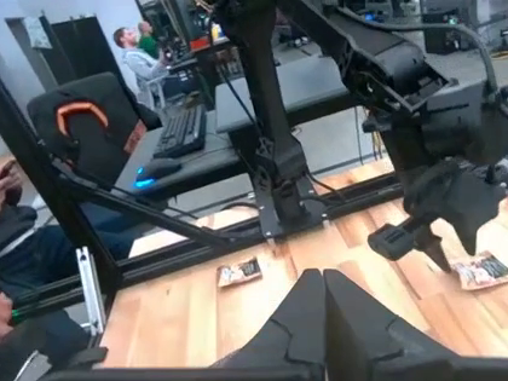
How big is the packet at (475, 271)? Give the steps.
Actual size ≈ 6.5 cm
Edge pixels: (458, 276), (505, 264)
Size in pixels = sqrt((505 - 458)^2 + (276 - 264)^2) = 49 px
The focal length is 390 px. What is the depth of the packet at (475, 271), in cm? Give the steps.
Depth = focal length * actual size / size in pixels = 390 * 6.5 / 49 = 51.7 cm
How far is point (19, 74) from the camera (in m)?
4.542
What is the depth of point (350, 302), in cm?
8.2
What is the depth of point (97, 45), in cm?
453.6
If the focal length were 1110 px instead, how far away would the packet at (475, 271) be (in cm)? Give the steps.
Depth = focal length * actual size / size in pixels = 1110 * 6.5 / 49 = 147.2 cm
